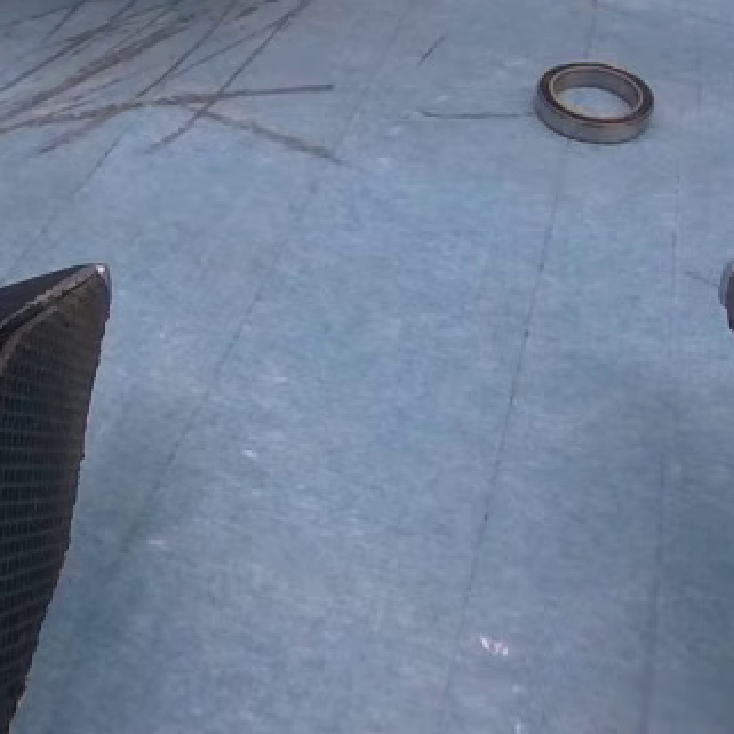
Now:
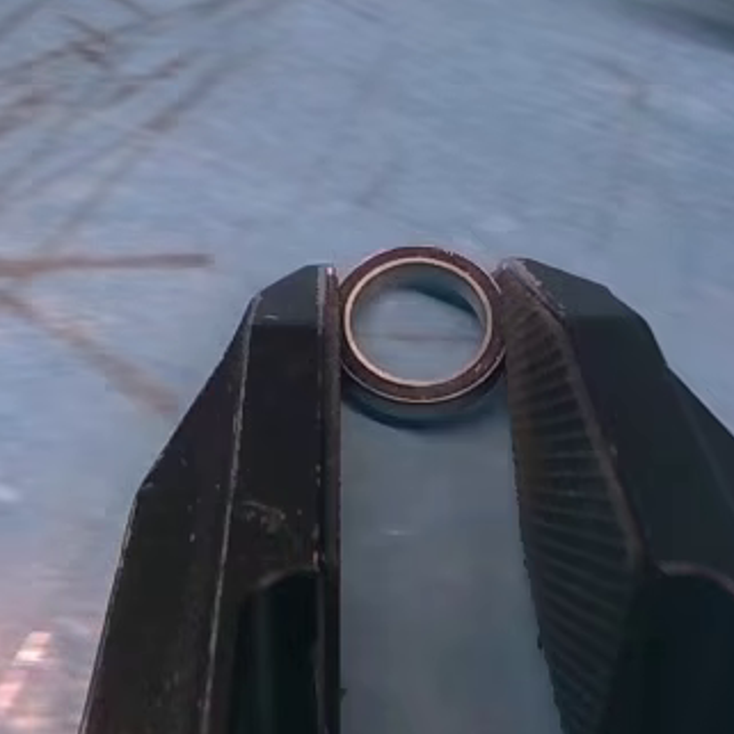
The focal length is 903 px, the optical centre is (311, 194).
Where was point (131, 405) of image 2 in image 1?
[304, 155]
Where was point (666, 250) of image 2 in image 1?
[628, 68]
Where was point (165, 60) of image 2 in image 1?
out of view
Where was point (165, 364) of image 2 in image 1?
[319, 136]
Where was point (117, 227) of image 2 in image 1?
[266, 76]
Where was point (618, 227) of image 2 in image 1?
[595, 59]
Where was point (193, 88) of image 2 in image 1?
[294, 6]
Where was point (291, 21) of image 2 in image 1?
out of view
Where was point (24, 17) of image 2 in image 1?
out of view
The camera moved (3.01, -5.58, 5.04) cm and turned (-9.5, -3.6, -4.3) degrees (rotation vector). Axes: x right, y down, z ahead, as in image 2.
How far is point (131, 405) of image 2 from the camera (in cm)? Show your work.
Match in image 1: (304, 155)
Lens distortion: small
With the camera's turn undone = (304, 155) rotated by (9.5, 3.6, 4.3) degrees = (370, 4)
Parallax in y = 4 − 405 = -401 px
Pixels from centre = 4 − 194 = -190 px
Depth = (focal length × move down − pixels from centre × move ahead) / parallax = (903 × (-5.58) − (-190) × 5.04) / (-401) = (-5038.74 − (-957.6)) / (-401) = -4081.14 / (-401) = 10.2 cm
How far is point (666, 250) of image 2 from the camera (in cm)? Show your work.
Match in image 1: (628, 68)
Lens distortion: small
With the camera's turn undone = (628, 68) rotated by (9.5, 3.6, 4.3) degrees = (721, -67)
Parallax in y = -67 − 250 = -317 px
Pixels from centre = -67 − 194 = -261 px
Depth = (focal length × move down − pixels from centre × move ahead) / parallax = (903 × (-5.58) − (-261) × 5.04) / (-317) = (-5038.74 − (-1315.44)) / (-317) = -3723.3 / (-317) = 11.7 cm
